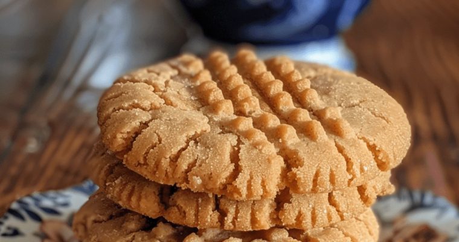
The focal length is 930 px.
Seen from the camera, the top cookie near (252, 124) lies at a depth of 22 cm.
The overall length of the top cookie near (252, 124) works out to 7 cm.
